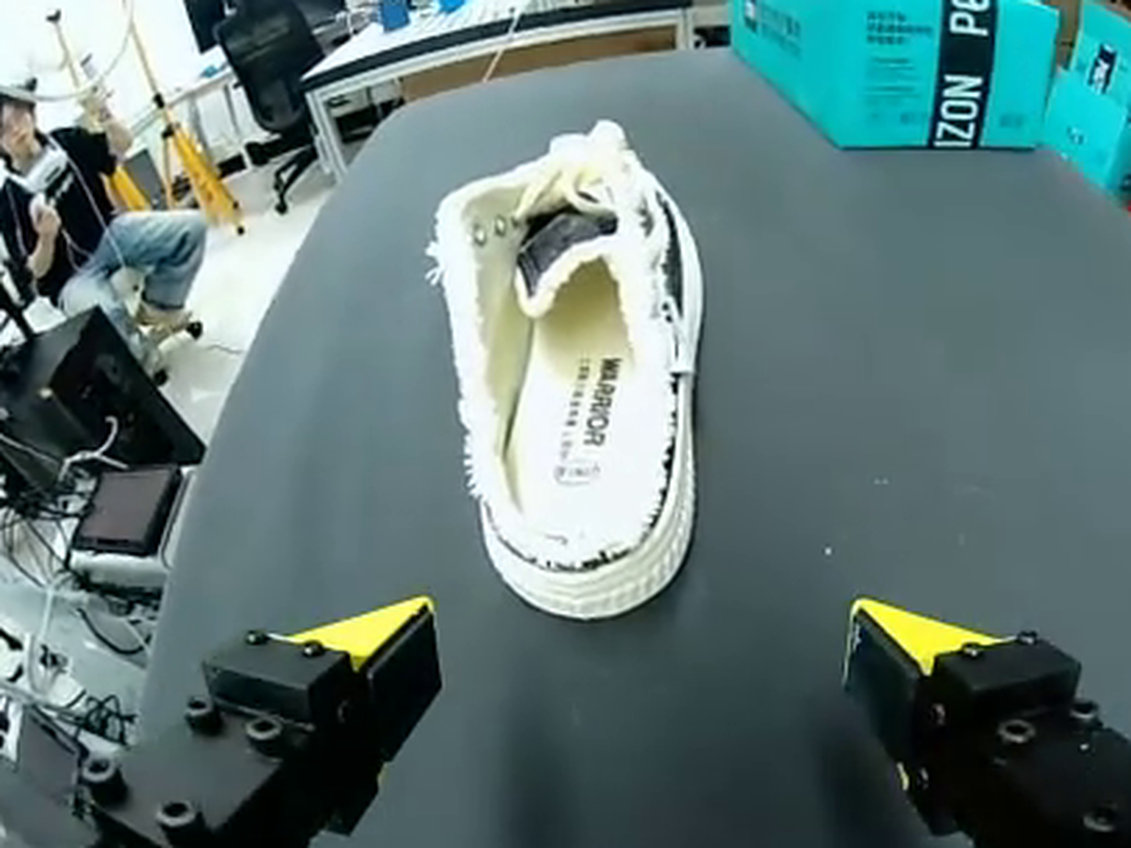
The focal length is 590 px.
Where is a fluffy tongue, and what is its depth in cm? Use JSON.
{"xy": [584, 246], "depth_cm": 19.6}
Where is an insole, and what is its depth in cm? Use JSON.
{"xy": [579, 415], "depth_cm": 22.1}
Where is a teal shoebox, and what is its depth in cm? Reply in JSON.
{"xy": [893, 51], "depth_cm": 36.9}
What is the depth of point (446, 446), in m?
0.260
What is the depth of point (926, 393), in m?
0.253
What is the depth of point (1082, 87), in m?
1.087
